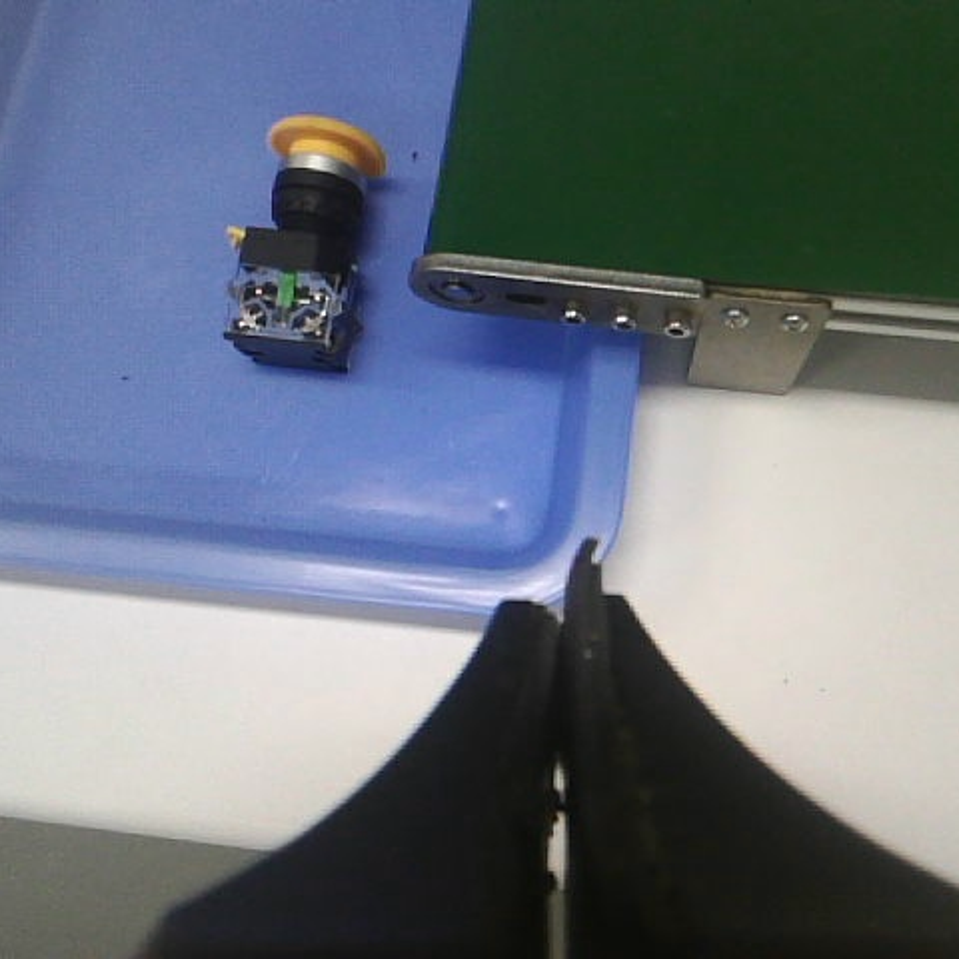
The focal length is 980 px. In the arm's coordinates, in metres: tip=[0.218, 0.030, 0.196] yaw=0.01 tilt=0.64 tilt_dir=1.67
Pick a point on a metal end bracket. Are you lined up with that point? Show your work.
Metal end bracket: pixel (620, 312)
Spot straight below the gripper: (580, 720)
Gap right in the image ≈ 0.010 m
Gap up in the image ≈ 0.107 m
Image right, in the arm's axes = (cos(yaw), sin(yaw)) = (cos(0.01), sin(0.01)) = (1.000, 0.010)
Image up, in the arm's axes = (-sin(yaw), cos(yaw)) = (-0.010, 1.000)
Move = gap right × image right + gap up × image up = 0.010 × (1.000, 0.010) + 0.107 × (-0.010, 1.000) = (0.009, 0.107) m
Goal = tip + move = (0.218, 0.030) + (0.009, 0.107) = (0.227, 0.137) m
Distance to move = √(0.009² + 0.107²) = 0.107 m
Lined up (within 0.02 m)? 0.107 ≥ 0.02, so no
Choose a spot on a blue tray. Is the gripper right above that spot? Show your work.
Blue tray: pixel (162, 482)
Spot straight below the gripper: (580, 720)
Gap right in the image ≈ -0.137 m
Gap up in the image ≈ 0.071 m
Image right, in the arm's axes = (cos(yaw), sin(yaw)) = (cos(0.01), sin(0.01)) = (1.000, 0.010)
Image up, in the arm's axes = (-sin(yaw), cos(yaw)) = (-0.010, 1.000)
Move = gap right × image right + gap up × image up = -0.137 × (1.000, 0.010) + 0.071 × (-0.010, 1.000) = (-0.138, 0.070) m
Goal = tip + move = (0.218, 0.030) + (-0.138, 0.070) = (0.080, 0.100) m
Distance to move = √((-0.138)² + 0.070²) = 0.155 m
Lined up (within 0.02 m)? 0.155 ≥ 0.02, so no
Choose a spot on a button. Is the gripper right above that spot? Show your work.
Button: pixel (296, 258)
Spot straight below the gripper: (580, 720)
Gap right in the image ≈ -0.092 m
Gap up in the image ≈ 0.137 m
Image right, in the arm's axes = (cos(yaw), sin(yaw)) = (cos(0.01), sin(0.01)) = (1.000, 0.010)
Image up, in the arm's axes = (-sin(yaw), cos(yaw)) = (-0.010, 1.000)
Move = gap right × image right + gap up × image up = -0.092 × (1.000, 0.010) + 0.137 × (-0.010, 1.000) = (-0.093, 0.136) m
Goal = tip + move = (0.218, 0.030) + (-0.093, 0.136) = (0.125, 0.166) m
Distance to move = √((-0.093)² + 0.136²) = 0.165 m
Lined up (within 0.02 m)? 0.165 ≥ 0.02, so no
